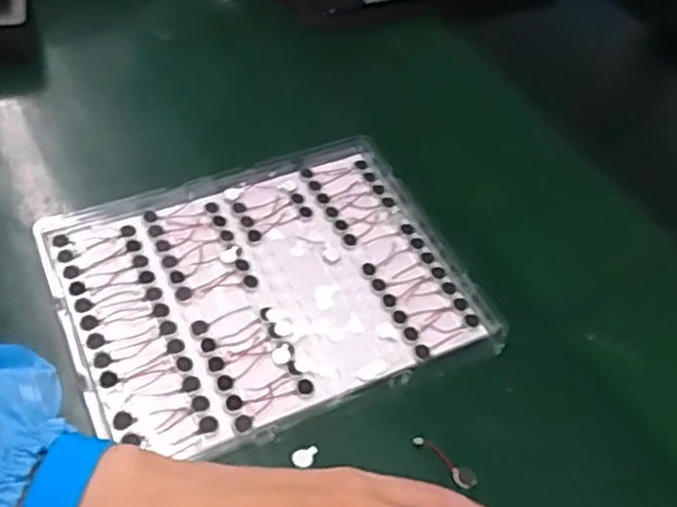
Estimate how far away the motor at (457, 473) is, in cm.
34.5
